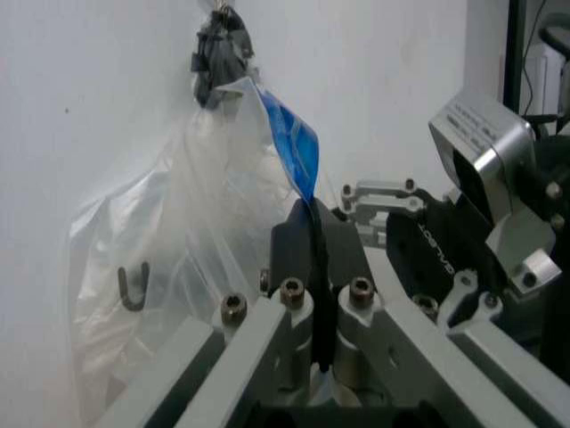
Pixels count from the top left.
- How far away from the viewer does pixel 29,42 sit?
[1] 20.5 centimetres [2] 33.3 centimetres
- [1]
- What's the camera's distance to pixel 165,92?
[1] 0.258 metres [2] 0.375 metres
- [1]
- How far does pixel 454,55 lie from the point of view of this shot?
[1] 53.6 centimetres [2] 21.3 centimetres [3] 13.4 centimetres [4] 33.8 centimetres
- [1]
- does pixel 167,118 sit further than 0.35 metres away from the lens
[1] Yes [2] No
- [2]
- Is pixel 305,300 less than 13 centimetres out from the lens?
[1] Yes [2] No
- [1]
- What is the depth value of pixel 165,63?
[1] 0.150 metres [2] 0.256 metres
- [2]
